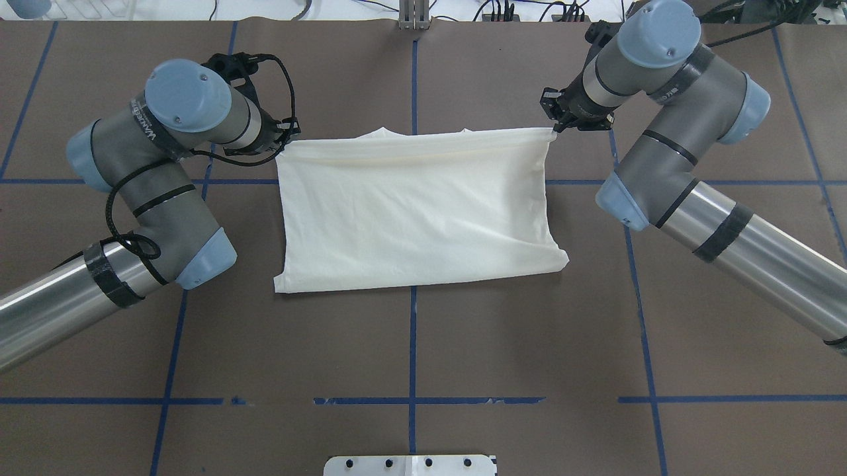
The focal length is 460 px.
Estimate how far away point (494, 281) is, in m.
0.828
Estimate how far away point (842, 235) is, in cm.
86.4
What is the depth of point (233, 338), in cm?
79.0
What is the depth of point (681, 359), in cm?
79.0
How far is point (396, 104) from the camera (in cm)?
96.9
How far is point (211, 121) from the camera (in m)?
0.514
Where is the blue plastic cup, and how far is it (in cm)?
(25, 9), 107.7 cm
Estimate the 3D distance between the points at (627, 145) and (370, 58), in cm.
56.8
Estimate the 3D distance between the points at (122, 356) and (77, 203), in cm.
32.0
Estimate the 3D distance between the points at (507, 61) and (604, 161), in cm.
30.4
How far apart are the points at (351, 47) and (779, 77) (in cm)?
92.9
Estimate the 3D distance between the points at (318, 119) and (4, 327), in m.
0.616
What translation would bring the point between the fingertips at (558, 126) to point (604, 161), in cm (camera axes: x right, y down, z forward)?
11.5, 5.0, 8.1
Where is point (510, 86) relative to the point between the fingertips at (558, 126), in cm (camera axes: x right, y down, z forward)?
-6.1, -11.9, 13.9
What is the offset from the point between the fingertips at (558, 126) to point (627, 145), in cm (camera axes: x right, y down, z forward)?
16.8, 1.4, 9.6
